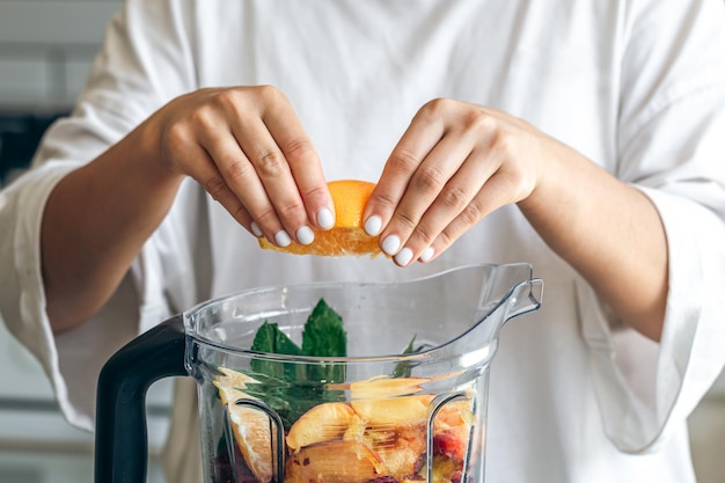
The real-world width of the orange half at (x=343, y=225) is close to 0.059 m.
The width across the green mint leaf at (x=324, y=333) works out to 0.033 m.
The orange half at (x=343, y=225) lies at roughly 0.791 m from the camera.
